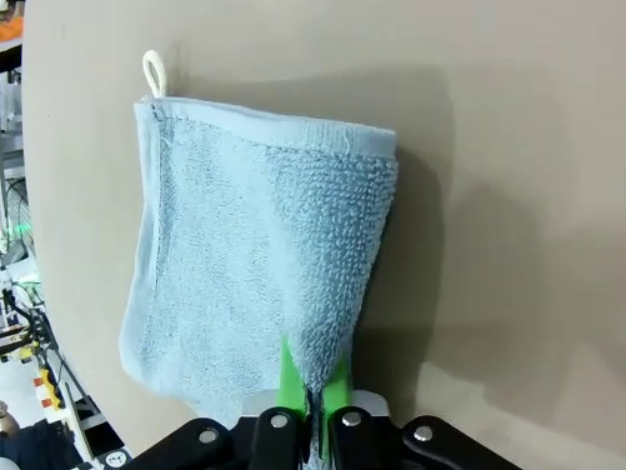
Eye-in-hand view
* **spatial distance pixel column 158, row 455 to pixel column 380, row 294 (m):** 0.091
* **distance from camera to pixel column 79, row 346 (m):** 0.553
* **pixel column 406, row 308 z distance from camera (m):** 0.146
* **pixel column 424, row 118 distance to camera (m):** 0.127
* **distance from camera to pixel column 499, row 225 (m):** 0.117
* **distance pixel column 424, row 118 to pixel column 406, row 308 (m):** 0.061
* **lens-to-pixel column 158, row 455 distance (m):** 0.087
